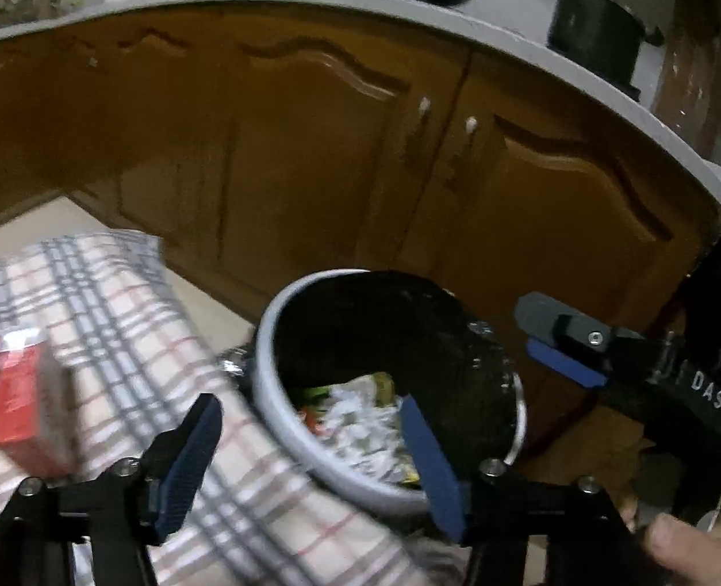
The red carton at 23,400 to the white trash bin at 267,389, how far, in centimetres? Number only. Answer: 13.8
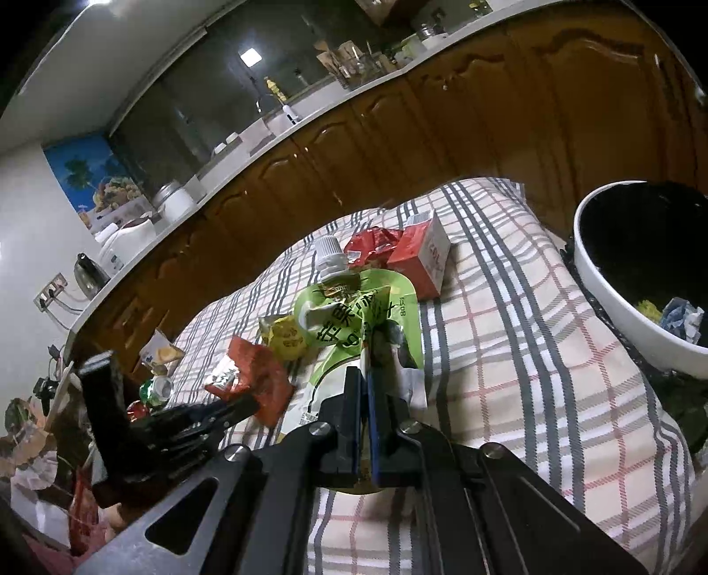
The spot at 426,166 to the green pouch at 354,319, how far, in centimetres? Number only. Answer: 153.6
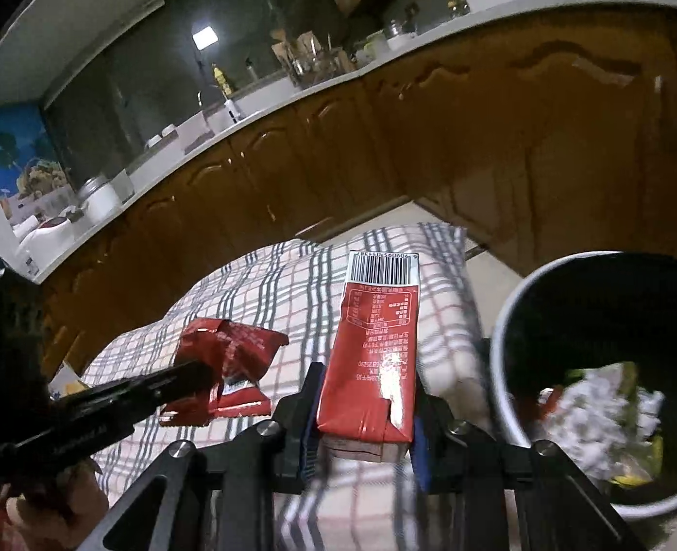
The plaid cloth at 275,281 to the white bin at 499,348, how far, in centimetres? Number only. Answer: 31.6
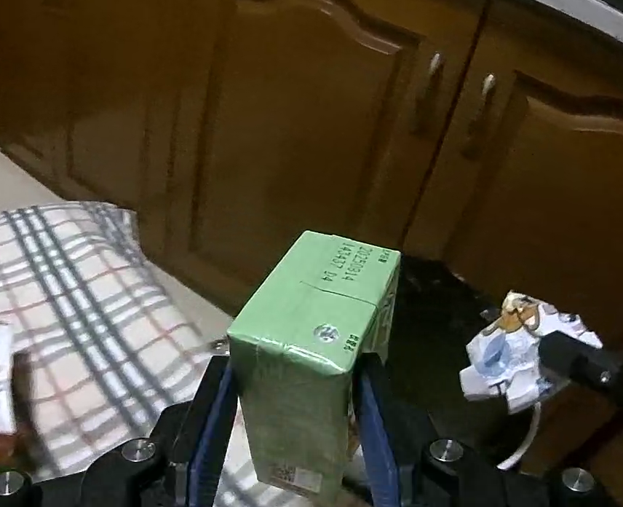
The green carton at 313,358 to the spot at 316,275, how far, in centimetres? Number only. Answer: 3.1
